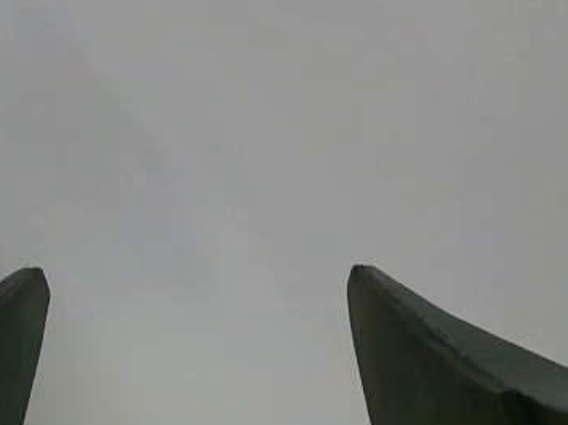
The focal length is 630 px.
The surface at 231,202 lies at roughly 34.7 cm from the camera.
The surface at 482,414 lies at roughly 8.5 cm from the camera.
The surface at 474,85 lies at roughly 37.7 cm from the camera.
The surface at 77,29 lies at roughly 33.2 cm from the camera.
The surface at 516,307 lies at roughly 37.9 cm from the camera.
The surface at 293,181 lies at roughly 35.4 cm from the camera.
